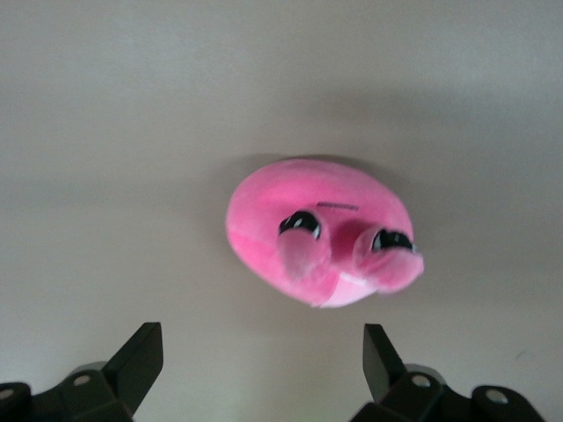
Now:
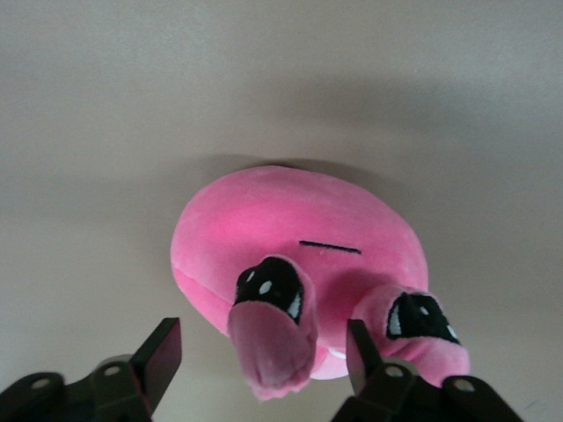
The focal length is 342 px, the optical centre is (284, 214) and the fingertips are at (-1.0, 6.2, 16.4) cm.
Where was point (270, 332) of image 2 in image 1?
[302, 243]
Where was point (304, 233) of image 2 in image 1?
[320, 198]
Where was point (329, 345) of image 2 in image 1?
[339, 270]
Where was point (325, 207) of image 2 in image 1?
[333, 181]
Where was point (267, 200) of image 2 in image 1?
[294, 179]
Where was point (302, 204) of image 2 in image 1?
[318, 180]
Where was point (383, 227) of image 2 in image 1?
[373, 194]
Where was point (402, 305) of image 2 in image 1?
[382, 233]
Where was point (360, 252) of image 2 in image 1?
[357, 209]
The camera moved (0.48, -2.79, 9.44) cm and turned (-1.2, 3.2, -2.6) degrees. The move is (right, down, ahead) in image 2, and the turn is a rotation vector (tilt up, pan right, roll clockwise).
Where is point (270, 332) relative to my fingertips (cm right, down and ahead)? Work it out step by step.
In image 1: (302, 243)
Lens distortion: small
Without the rotation = (302, 243) rotated by (1.2, -3.2, 2.6) degrees = (282, 236)
Disparity in y = 236 − 332 = -96 px
Pixels from centre = 236 − 214 = 22 px
Depth = (focal length × move down − pixels from centre × move ahead) ÷ disparity = (342 × (-2.79) − 22 × 9.44) ÷ (-96) = (-954.18 − 207.68) ÷ (-96) = -1161.86 ÷ (-96) = 12.1 cm
Right of the camera = (x − centre x) × depth ÷ focal length = (270 − 284) × 12.1 ÷ 342 = -0.5 cm
Down from the camera = (y − centre y) × depth ÷ focal length = (332 − 214) × 12.1 ÷ 342 = 4.2 cm
Offset = (right, down, depth) − fingertips = (-0.5, 4.2, 12.1) − (-1.0, 6.2, 16.4) = (0.5, -2.0, -4.3) cm
Between the fingers? no
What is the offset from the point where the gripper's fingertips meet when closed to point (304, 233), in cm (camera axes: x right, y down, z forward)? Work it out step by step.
In image 1: (320, 198)
Lens distortion: small
Without the rotation = (320, 198) rotated by (1.2, -3.2, 2.6) degrees = (302, 192)
Disparity in y = 192 − 233 = -41 px
Pixels from centre = 192 − 214 = -22 px
Depth = (focal length × move down − pixels from centre × move ahead) ÷ disparity = (342 × (-2.79) − (-22) × 9.44) ÷ (-41) = (-954.18 − (-207.68)) ÷ (-41) = -746.5 ÷ (-41) = 18.2 cm
Right of the camera = (x − centre x) × depth ÷ focal length = (304 − 284) × 18.2 ÷ 342 = 1.1 cm
Down from the camera = (y − centre y) × depth ÷ focal length = (233 − 214) × 18.2 ÷ 342 = 1.0 cm
Offset = (right, down, depth) − fingertips = (1.1, 1.0, 18.2) − (-1.0, 6.2, 16.4) = (2.1, -5.2, 1.8) cm
Between the fingers? no
